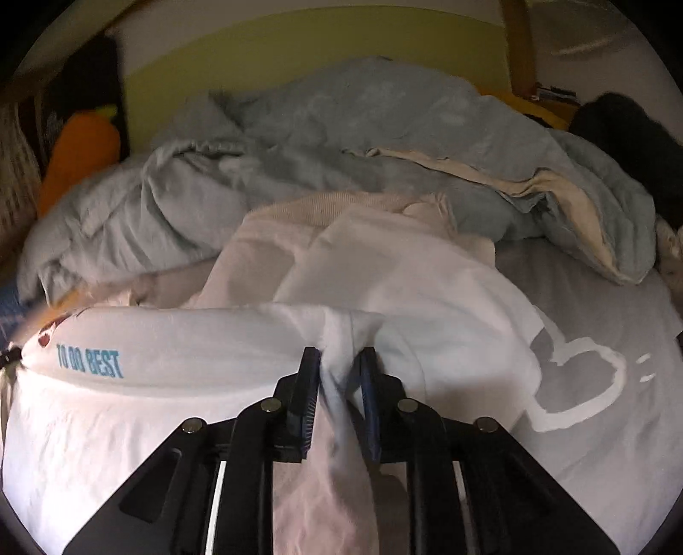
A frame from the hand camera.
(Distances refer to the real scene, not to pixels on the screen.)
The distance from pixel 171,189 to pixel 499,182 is 17 in.
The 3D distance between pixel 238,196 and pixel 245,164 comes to 2 in.
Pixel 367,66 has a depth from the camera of 17 in.
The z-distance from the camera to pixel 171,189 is 12 in.
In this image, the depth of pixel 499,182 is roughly 10 in.
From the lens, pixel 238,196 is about 10 in away.
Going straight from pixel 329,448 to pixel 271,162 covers 12 in.
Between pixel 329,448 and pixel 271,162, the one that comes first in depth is pixel 329,448.
